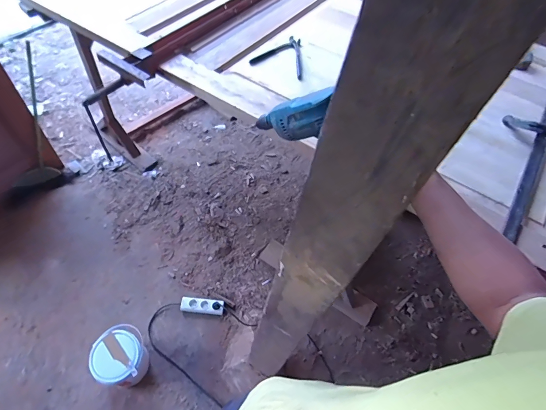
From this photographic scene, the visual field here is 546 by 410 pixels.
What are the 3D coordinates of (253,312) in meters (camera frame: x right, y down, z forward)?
(-0.088, 0.470, 1.481)

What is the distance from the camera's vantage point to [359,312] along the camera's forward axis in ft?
4.889

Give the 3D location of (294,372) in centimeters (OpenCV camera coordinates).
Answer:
(8.2, 67.2, 136.7)

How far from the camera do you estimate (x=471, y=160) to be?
915 mm

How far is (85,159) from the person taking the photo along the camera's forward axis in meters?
1.893

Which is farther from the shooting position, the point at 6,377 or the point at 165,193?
the point at 165,193

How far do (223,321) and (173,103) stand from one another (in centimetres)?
147.7

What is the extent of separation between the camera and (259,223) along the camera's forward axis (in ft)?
5.611

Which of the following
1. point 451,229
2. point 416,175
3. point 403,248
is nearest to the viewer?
point 416,175

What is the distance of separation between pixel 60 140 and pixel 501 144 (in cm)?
214.8

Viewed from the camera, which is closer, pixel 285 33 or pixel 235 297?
pixel 285 33

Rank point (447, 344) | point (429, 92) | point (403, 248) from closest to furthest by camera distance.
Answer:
1. point (429, 92)
2. point (447, 344)
3. point (403, 248)

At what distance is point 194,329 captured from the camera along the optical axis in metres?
1.443

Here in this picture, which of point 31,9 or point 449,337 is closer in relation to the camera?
point 31,9

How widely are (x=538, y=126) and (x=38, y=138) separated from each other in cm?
201.6

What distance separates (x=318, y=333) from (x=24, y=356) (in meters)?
1.226

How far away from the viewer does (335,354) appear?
4.715 ft

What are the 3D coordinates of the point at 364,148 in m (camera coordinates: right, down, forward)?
(0.091, -0.057, 0.351)

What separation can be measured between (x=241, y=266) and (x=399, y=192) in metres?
1.288

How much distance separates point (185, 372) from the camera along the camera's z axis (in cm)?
134.7

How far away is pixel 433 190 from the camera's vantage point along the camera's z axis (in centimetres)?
51.4

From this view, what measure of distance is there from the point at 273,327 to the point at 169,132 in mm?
1531

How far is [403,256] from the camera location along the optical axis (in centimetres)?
166.8
